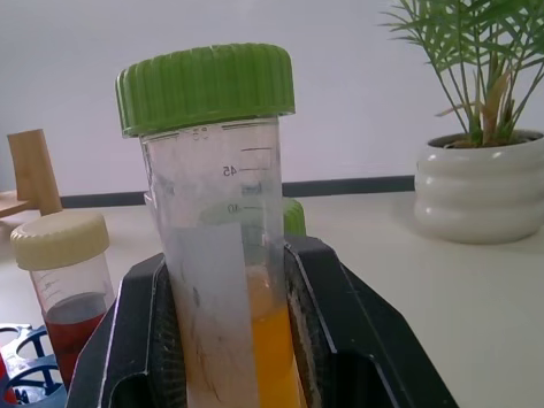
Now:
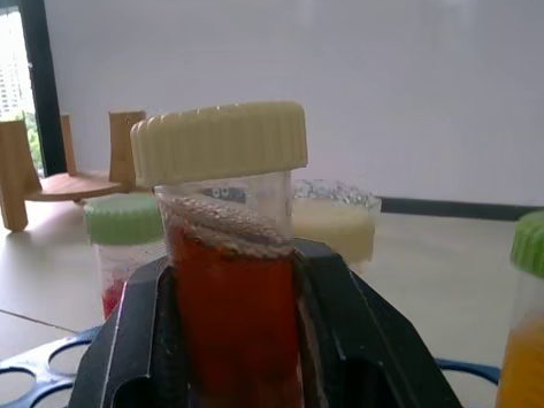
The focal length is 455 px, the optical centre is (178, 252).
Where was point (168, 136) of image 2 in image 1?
moved
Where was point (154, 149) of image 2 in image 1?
moved
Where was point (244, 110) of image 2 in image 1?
moved
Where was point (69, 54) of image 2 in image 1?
out of view
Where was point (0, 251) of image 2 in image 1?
out of view
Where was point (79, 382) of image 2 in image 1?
on the gripper
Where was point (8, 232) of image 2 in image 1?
out of view
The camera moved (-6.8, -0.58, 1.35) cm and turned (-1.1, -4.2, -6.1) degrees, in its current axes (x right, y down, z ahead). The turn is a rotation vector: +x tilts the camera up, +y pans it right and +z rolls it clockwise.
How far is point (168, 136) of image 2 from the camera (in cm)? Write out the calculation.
Match in image 1: it moved, so can't triangulate
Estimated depth ≈ 7.4 cm
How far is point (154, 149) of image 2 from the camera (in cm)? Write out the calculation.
Match in image 1: it moved, so can't triangulate
Estimated depth ≈ 7.5 cm
